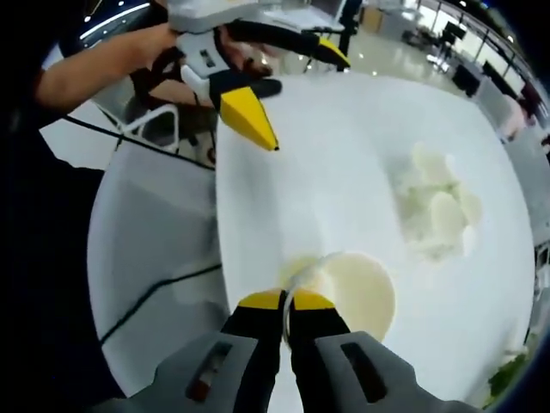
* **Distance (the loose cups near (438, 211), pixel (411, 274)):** 11.0 cm
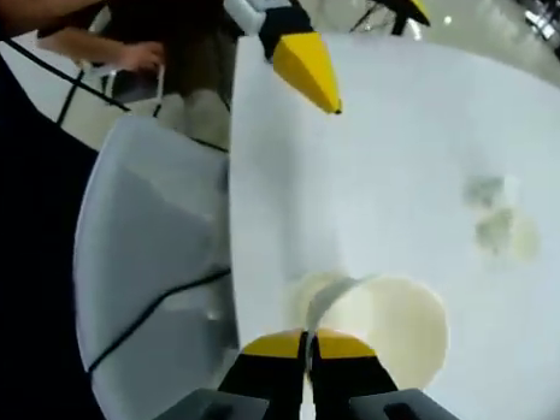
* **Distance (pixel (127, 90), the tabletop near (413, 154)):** 96.0 cm
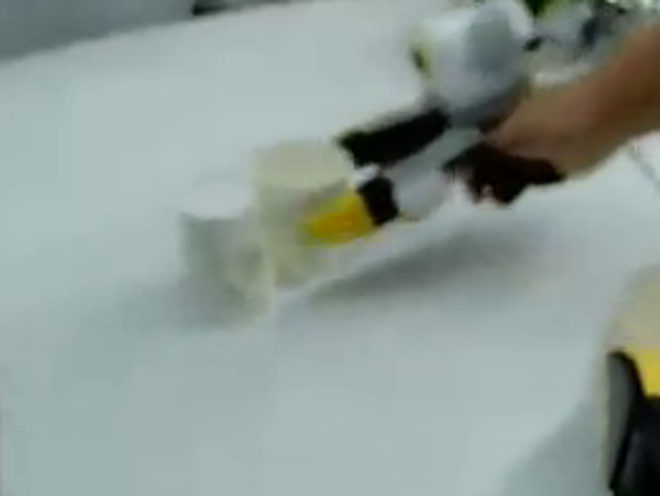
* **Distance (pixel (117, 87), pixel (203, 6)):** 214.6 cm
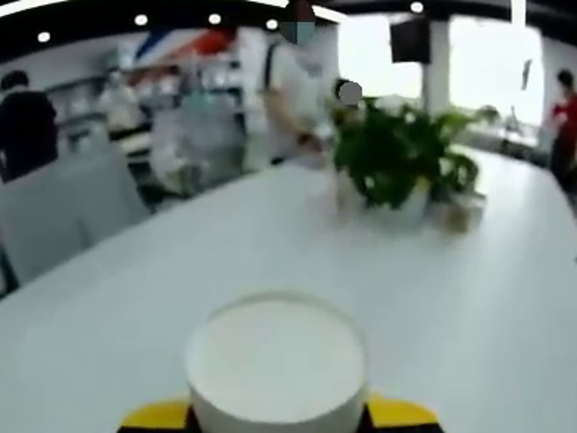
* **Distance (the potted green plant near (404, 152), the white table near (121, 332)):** 63.1 cm
